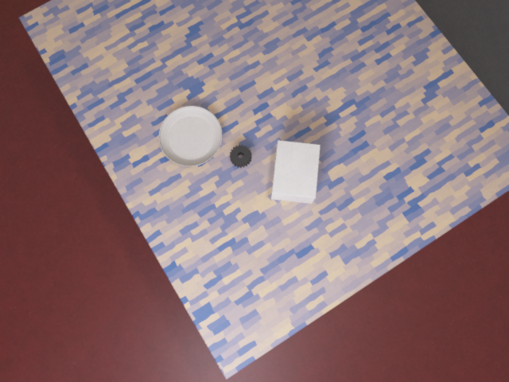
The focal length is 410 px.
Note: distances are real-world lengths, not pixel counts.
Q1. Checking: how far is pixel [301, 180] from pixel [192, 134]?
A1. 29 cm

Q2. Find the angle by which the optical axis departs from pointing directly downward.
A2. 12 degrees

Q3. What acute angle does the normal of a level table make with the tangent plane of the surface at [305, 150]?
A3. 90 degrees

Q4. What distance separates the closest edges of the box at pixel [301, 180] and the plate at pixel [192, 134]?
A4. 13 cm

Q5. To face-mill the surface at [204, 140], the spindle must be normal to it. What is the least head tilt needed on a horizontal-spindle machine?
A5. 90 degrees

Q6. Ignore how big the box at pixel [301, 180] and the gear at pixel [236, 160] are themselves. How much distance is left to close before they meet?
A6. 6 cm

